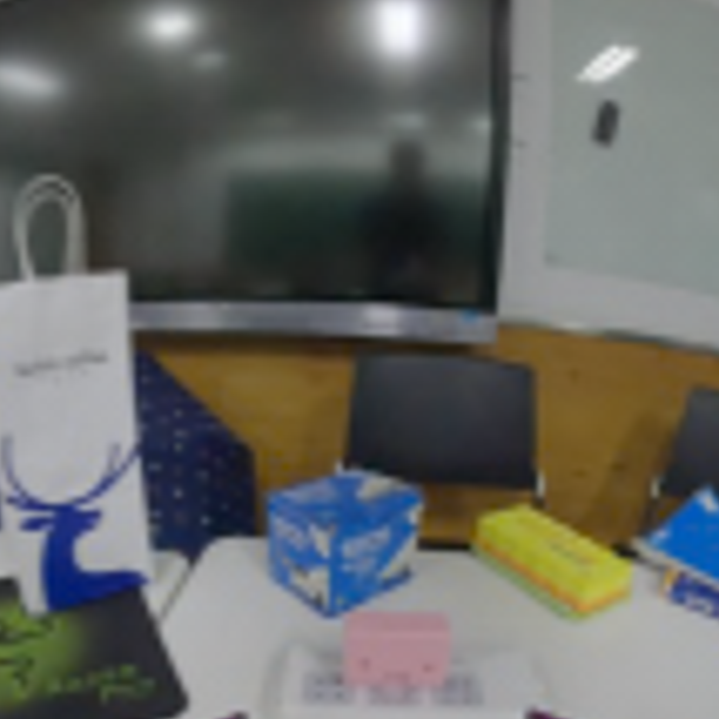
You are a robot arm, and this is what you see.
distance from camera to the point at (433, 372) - 1.32 metres.
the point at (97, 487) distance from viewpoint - 0.46 metres.
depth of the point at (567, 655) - 0.42 metres.
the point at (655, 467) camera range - 1.58 metres.
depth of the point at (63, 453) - 0.44 metres.
